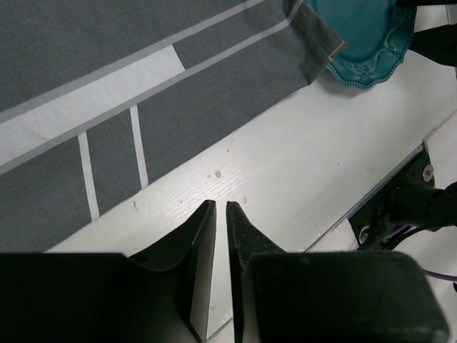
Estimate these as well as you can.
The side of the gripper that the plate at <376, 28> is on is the right.
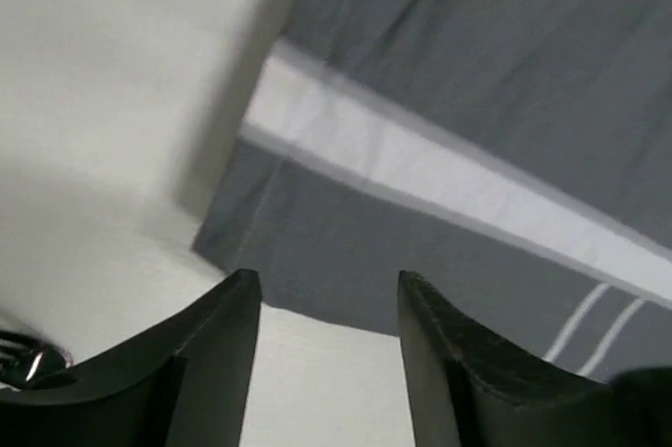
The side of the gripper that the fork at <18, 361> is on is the left.
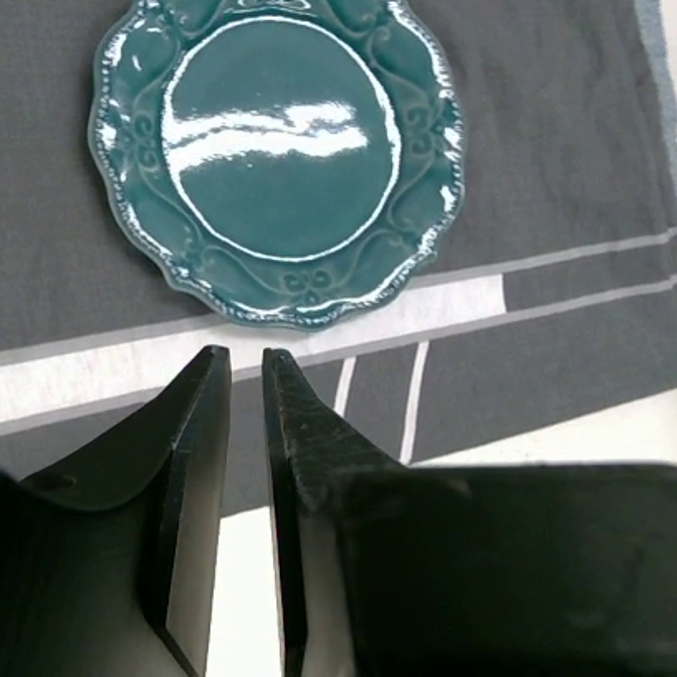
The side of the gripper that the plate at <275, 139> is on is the right.
